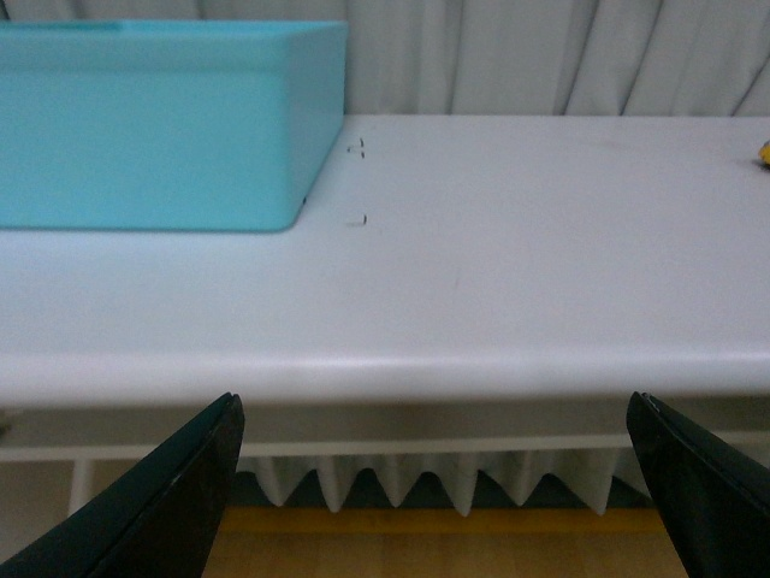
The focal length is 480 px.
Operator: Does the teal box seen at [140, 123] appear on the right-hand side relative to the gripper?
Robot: no
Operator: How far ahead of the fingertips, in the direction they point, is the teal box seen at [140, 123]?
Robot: 8in
